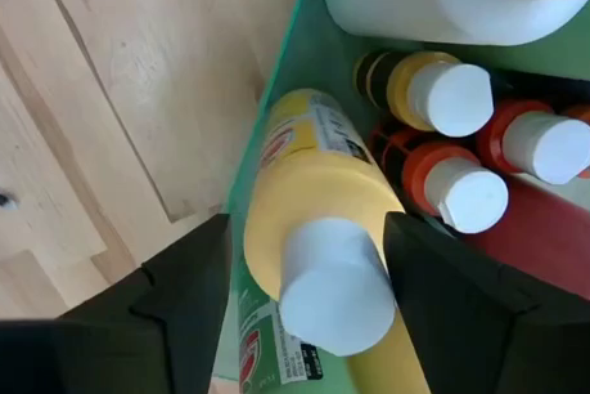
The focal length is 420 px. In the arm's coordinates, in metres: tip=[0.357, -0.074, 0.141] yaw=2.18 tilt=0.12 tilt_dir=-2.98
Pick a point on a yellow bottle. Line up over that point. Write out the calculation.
Yellow bottle: at (324, 198)
Going straight down, the gripper lands at: (319, 233)
Error right in the image ≈ 0.002 m
Error up in the image ≈ 0.007 m
Image right, in the arm's axes = (cos(yaw), sin(yaw)) = (cos(2.18), sin(2.18)) = (-0.572, 0.820)
Image up, in the arm's axes = (-sin(yaw), cos(yaw)) = (-0.820, -0.572)
Move = error right * image right + error up * image up = 0.002 * (-0.572, 0.820) + 0.007 * (-0.820, -0.572) = (-0.007, -0.002) m
Goal = tip + move = (0.357, -0.074) + (-0.007, -0.002) = (0.350, -0.076) m
Distance to move = sqrt((-0.007)^2 + (-0.002)^2) = 0.007 m
Lined up to begin with (within 0.02 m)? 0.007 < 0.02, so yes
